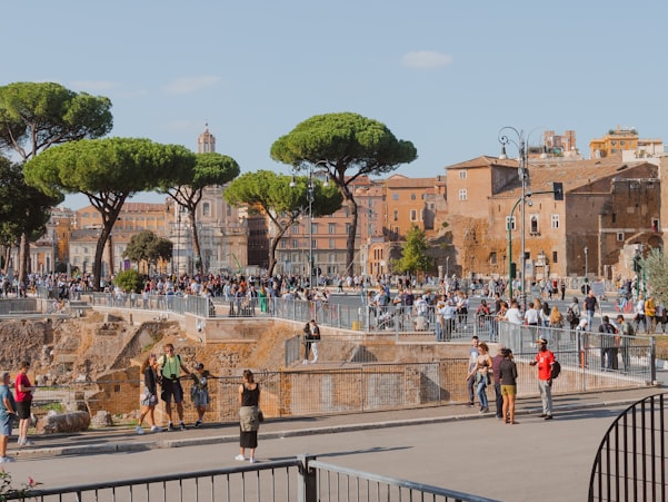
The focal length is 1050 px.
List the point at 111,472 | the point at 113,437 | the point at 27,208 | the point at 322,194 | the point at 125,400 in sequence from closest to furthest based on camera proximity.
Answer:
the point at 111,472 → the point at 113,437 → the point at 125,400 → the point at 27,208 → the point at 322,194

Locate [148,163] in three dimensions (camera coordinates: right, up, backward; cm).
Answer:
(-992, 470, -5644)

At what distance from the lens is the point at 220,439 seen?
14.0 meters

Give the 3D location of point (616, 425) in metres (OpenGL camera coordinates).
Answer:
(2.14, -1.33, -7.93)

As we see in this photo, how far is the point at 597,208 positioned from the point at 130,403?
193ft

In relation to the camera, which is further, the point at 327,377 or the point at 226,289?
the point at 226,289

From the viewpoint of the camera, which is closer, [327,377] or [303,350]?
[327,377]

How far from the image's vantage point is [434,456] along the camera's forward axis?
12.7 metres

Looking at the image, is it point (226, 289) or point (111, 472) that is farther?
point (226, 289)

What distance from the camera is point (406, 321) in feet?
85.6

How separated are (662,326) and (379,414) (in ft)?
50.7

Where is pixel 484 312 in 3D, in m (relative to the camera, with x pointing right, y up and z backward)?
(3.60, -1.47, -25.10)

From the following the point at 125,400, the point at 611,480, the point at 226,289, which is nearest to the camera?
the point at 611,480

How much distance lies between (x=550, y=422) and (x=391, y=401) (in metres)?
2.74

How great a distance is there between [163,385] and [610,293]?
42.2 m

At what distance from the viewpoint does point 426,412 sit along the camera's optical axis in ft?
51.9

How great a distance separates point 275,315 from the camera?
33.7 metres

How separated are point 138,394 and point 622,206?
193 ft

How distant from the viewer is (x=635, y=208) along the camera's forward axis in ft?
247

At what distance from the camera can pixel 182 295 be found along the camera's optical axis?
130 ft

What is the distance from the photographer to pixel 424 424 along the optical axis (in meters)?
15.1

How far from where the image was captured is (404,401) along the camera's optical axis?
54.6ft

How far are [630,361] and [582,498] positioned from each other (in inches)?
334
